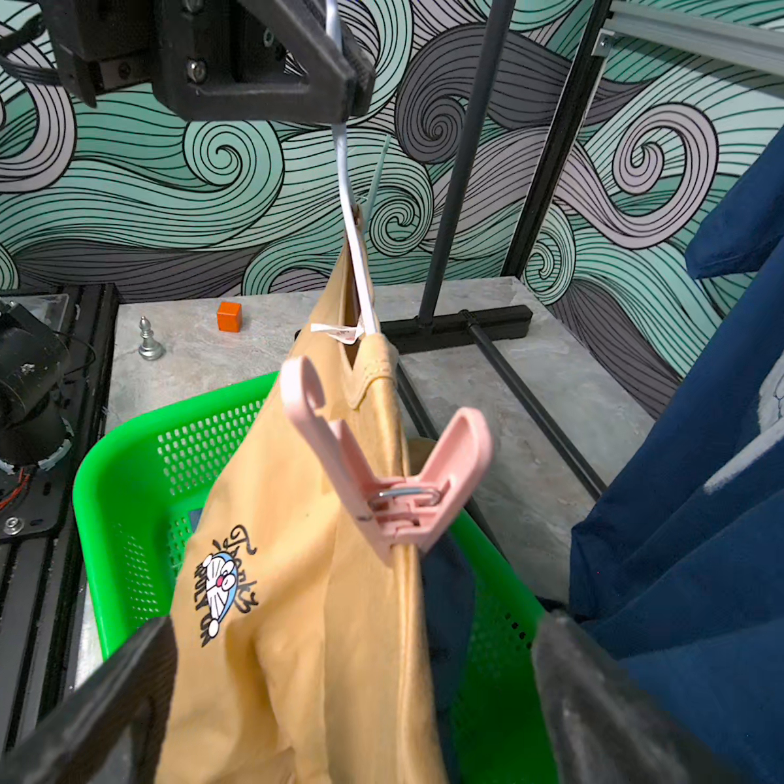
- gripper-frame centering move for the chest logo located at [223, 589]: Left 2.7 in, down 4.3 in
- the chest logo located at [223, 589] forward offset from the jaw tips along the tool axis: 4.1 in
